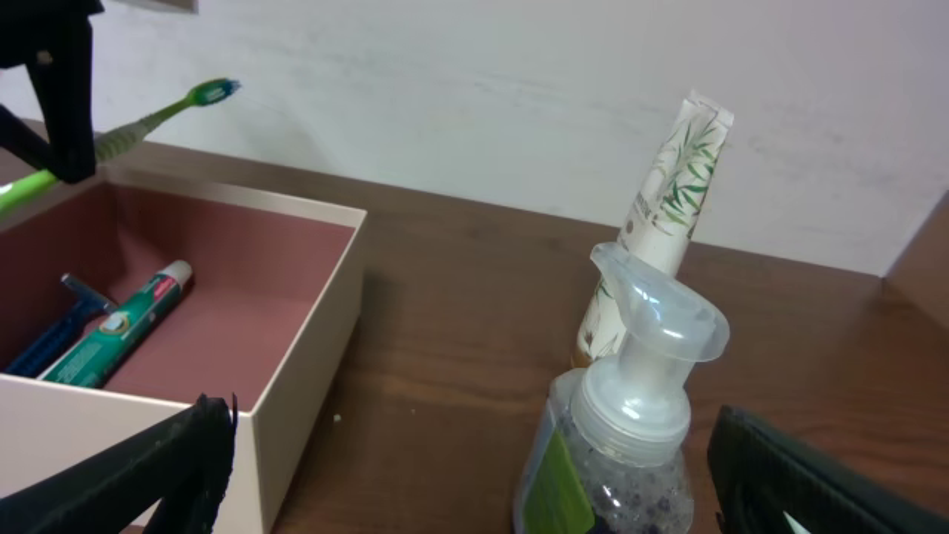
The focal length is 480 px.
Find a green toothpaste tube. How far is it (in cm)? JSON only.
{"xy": [91, 361], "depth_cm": 28.1}
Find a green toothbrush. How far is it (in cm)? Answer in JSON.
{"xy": [120, 140], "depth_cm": 27.5}
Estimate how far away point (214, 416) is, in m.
0.089
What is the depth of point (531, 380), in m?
0.353
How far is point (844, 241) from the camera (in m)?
0.617
